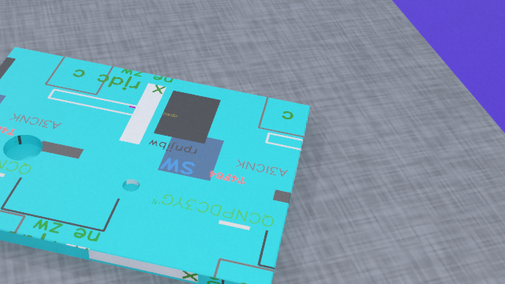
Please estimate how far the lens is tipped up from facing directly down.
48 degrees.
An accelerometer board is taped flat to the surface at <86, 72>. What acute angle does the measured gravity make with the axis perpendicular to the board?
0 degrees.
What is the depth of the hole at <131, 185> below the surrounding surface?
0.3 cm.
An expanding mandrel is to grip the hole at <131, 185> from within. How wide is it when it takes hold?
0.9 cm.
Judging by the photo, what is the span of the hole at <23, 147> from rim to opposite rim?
2.1 cm.
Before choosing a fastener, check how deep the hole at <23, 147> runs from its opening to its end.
0.7 cm.
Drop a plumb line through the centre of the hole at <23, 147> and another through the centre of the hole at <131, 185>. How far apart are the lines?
6.6 cm.
